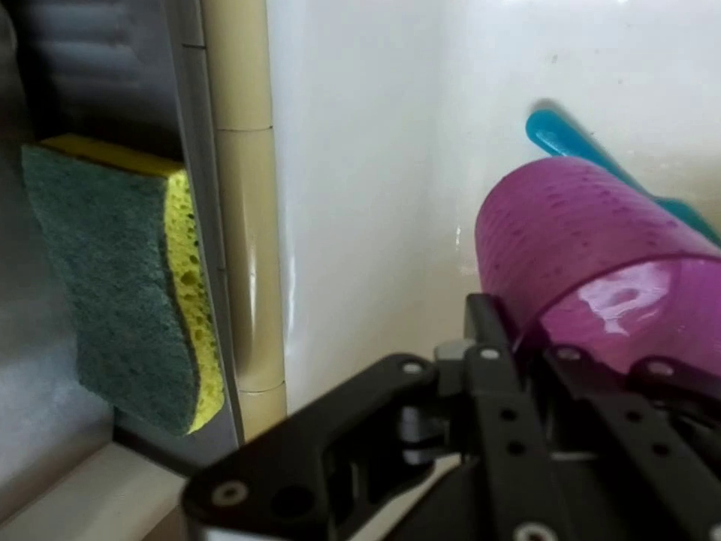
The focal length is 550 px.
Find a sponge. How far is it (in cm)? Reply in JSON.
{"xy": [107, 192], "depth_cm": 20.5}
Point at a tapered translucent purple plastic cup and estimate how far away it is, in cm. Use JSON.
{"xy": [621, 254], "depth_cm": 13.3}
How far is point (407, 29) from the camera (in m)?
0.327
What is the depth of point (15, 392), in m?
0.242
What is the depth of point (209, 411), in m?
0.246
